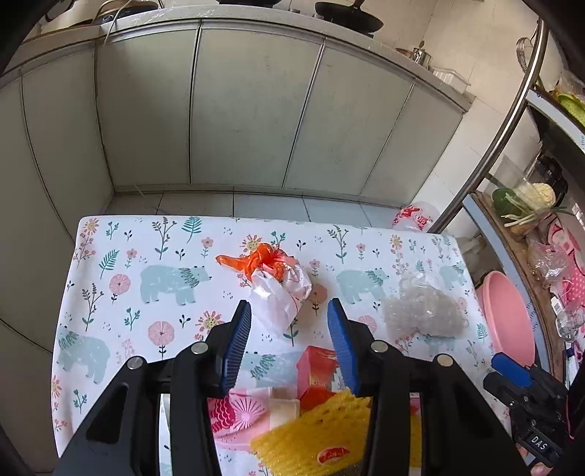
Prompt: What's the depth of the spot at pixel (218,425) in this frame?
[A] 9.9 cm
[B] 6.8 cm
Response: A

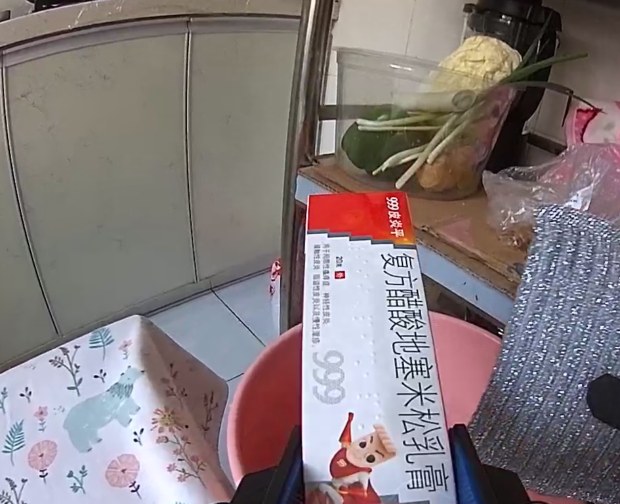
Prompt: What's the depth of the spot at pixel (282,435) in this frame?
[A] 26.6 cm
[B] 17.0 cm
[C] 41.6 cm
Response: A

